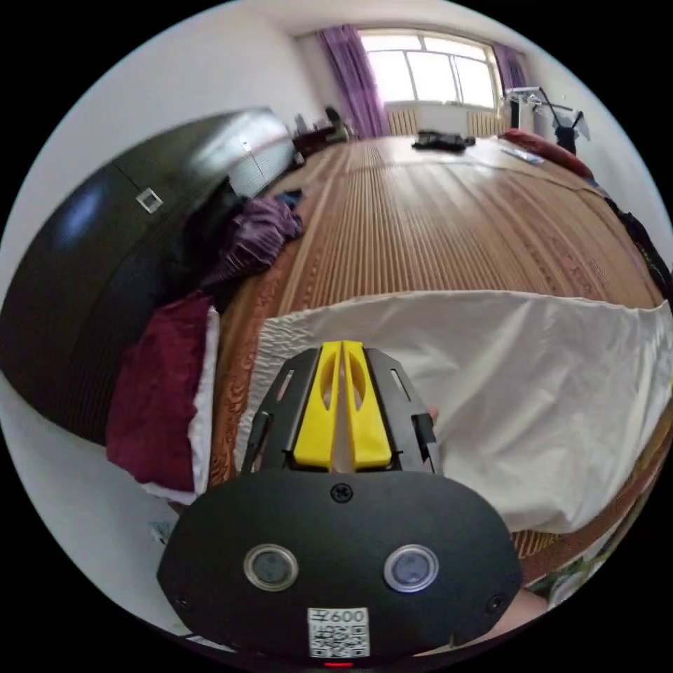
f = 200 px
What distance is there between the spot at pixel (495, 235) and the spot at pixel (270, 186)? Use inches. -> 63.5 inches.
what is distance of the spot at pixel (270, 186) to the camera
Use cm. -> 123.2 centimetres.
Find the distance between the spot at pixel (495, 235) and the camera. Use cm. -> 36.7 centimetres.
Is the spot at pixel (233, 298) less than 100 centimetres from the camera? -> Yep.
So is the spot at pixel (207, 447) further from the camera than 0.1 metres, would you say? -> Yep.
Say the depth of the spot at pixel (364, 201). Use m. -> 0.583 metres.
